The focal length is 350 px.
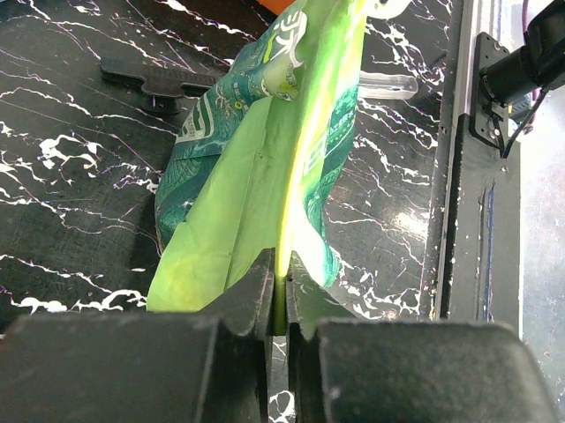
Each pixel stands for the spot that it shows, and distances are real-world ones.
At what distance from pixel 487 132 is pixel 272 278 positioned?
50.7 centimetres

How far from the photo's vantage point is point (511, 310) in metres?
0.436

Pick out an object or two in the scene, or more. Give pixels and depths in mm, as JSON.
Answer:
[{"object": "glossy green plastic pouch", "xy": [256, 176], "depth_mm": 173}]

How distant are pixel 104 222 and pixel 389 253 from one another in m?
0.286

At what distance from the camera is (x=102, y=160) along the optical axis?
0.283 metres

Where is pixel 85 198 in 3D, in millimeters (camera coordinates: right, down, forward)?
(-158, -13, 271)

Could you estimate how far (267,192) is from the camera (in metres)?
0.157

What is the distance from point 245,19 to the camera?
0.374 meters

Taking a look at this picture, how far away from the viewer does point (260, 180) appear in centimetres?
16.7

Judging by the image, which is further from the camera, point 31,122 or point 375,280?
point 375,280

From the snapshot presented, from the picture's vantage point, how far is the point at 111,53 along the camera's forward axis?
30.6 cm

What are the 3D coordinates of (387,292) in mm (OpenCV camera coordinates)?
(112, 84, 371)

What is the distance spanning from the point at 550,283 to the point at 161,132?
54.9 centimetres

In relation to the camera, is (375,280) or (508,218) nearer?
(375,280)

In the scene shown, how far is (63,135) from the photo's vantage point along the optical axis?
0.902 feet

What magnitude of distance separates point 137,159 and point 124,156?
1.1 cm

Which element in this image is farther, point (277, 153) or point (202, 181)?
point (202, 181)

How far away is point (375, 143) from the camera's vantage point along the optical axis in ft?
1.351
